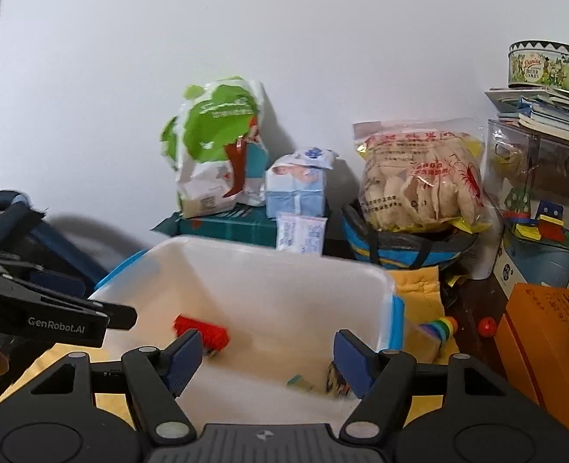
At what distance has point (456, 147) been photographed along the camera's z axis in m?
0.509

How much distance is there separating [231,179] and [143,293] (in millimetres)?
309

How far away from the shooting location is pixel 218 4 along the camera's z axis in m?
0.592

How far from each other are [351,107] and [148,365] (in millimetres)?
659

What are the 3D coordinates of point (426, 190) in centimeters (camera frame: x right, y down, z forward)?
(23.0, -7.0, 48.8)

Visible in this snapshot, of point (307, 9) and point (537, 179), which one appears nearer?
point (537, 179)

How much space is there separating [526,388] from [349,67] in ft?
2.102

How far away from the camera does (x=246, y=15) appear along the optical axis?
1.952ft

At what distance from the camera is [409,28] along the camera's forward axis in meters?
0.534

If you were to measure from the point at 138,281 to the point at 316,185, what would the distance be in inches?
13.28

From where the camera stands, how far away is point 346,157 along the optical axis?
0.685 metres

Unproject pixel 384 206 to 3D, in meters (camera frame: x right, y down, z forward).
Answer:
(0.163, -0.042, 0.507)

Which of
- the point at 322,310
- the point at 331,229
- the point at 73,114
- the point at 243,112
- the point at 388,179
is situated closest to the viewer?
the point at 322,310

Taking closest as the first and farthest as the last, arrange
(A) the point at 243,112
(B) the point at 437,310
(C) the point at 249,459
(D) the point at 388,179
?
1. (C) the point at 249,459
2. (B) the point at 437,310
3. (D) the point at 388,179
4. (A) the point at 243,112

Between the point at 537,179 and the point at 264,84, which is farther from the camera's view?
the point at 264,84

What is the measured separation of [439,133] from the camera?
0.554m

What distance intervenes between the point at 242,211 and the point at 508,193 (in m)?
0.502

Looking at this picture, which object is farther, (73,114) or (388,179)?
(73,114)

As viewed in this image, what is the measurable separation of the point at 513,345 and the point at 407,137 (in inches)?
16.17

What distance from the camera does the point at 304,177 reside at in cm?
55.3

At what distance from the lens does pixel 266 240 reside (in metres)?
0.576

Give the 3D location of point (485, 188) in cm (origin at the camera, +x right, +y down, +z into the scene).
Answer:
(42.3, -9.8, 58.2)

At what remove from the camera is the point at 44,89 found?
2.513ft
